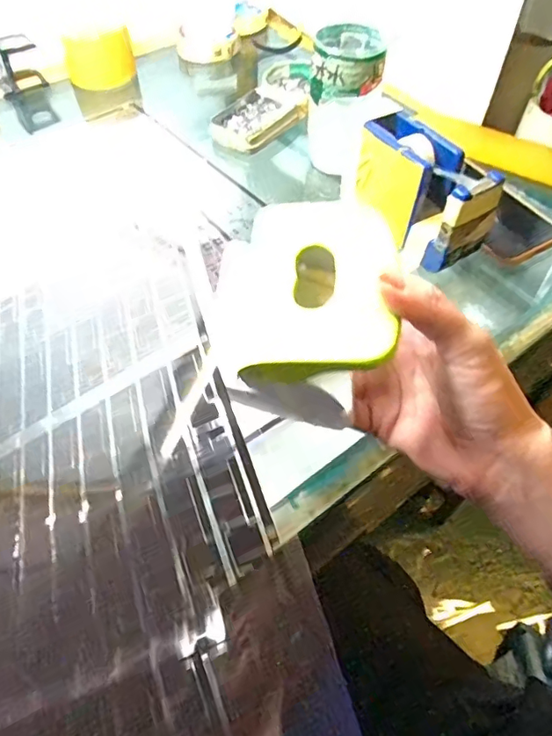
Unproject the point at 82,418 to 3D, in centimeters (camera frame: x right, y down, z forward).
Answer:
(-10.1, 2.6, 27.0)

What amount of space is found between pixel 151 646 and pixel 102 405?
0.146m

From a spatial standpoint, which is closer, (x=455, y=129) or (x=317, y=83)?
(x=317, y=83)

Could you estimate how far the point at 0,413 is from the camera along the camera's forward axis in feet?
0.985

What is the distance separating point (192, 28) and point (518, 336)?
1.888ft

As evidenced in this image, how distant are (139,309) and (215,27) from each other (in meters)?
0.559

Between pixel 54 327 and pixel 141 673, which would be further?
pixel 54 327

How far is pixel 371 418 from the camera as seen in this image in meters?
0.291

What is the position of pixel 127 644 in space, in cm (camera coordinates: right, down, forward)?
(-8.5, 15.8, 29.6)

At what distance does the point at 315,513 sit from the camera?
12.61 inches

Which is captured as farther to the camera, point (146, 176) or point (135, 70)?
point (135, 70)

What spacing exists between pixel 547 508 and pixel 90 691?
0.843 ft

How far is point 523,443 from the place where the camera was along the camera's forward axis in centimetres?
24.7

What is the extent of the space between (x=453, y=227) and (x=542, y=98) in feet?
0.991

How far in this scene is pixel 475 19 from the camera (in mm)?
527

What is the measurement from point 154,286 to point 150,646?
0.207m

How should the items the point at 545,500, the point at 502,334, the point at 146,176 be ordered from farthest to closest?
the point at 146,176
the point at 502,334
the point at 545,500

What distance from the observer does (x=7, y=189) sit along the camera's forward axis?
572 millimetres

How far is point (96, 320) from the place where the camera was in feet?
1.000

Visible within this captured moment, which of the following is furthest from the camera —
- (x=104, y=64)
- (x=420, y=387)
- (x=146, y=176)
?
(x=104, y=64)

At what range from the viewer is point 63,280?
34.0 cm

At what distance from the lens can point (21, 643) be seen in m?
0.275

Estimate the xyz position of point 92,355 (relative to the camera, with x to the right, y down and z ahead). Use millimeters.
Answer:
(-103, -7, 291)
